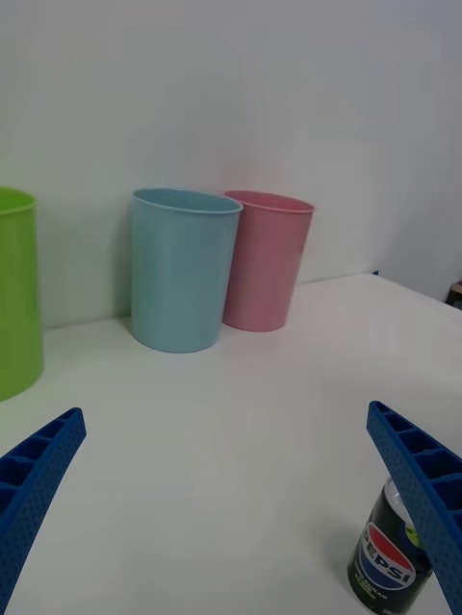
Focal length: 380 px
**position of the Pepsi logo wrt camera, x right, y up, z forward, units centimeters?**
(11.2, -18.6, 27.4)

